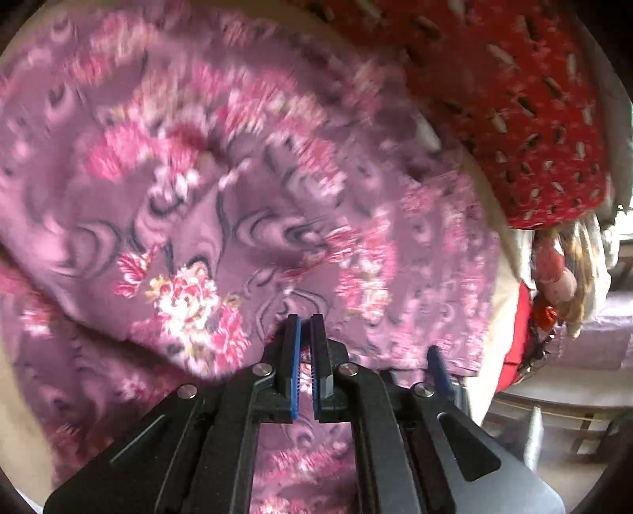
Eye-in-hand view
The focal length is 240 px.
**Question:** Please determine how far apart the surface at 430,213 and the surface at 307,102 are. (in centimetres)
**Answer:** About 12.0 centimetres.

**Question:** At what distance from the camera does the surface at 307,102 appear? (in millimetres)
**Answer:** About 118 millimetres.

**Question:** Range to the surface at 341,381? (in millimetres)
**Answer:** Close to 72 millimetres.

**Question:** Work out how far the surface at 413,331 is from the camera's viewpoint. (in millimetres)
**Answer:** That's 161 millimetres.

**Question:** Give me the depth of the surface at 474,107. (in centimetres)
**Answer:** About 20.0 centimetres from the camera.

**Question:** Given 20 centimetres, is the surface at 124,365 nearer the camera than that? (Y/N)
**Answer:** Y

